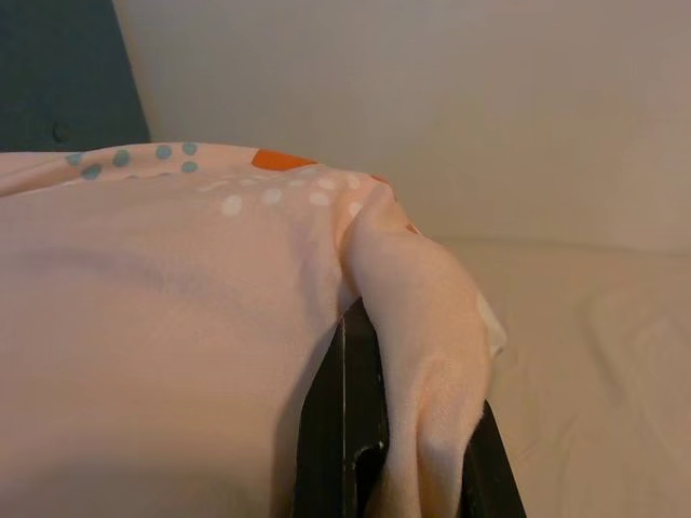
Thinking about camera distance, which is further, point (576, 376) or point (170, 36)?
point (170, 36)

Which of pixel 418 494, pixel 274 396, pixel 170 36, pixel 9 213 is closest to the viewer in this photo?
pixel 418 494

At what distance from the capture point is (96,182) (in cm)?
14.1

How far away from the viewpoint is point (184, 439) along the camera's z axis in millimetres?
81

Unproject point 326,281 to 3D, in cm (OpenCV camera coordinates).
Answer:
(-0.5, 0.7, 10.8)

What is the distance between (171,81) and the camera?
81.5 cm

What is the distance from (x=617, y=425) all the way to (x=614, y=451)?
40mm

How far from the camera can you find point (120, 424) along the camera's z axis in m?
0.082

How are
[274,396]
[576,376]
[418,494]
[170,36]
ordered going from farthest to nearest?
[170,36] → [576,376] → [274,396] → [418,494]

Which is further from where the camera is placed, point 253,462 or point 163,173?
point 163,173

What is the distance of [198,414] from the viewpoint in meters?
0.085

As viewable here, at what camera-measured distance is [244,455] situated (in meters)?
0.079

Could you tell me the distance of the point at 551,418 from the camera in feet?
1.801

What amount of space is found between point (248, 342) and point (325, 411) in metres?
0.035

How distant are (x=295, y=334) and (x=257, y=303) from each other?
1.3 centimetres

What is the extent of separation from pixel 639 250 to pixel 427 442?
102.5cm

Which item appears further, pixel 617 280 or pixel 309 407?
pixel 617 280

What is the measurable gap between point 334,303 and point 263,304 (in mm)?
17

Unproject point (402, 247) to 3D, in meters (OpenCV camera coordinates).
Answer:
(0.013, -0.002, 0.099)

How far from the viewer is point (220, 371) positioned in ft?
0.303

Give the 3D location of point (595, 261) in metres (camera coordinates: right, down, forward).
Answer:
(0.507, 0.015, 0.879)

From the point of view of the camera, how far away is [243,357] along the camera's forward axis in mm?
95

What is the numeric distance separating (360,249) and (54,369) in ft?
0.230
